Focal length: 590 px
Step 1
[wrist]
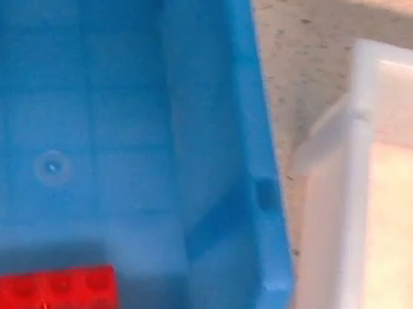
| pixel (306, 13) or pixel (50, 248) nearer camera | pixel (50, 248) |
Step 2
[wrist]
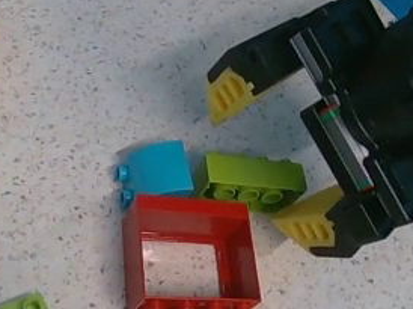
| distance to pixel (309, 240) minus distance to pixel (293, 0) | -18 cm |
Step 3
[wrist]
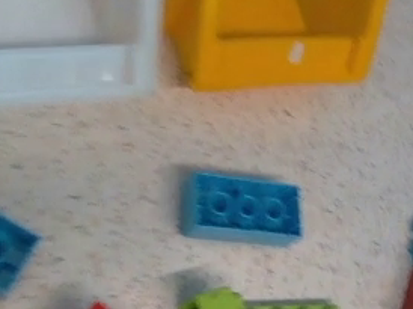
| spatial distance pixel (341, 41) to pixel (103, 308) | 21 cm |
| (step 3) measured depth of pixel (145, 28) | 30 cm |
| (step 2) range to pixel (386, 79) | 25 cm |
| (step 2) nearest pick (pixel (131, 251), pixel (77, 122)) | pixel (131, 251) |
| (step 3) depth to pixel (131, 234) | 31 cm |
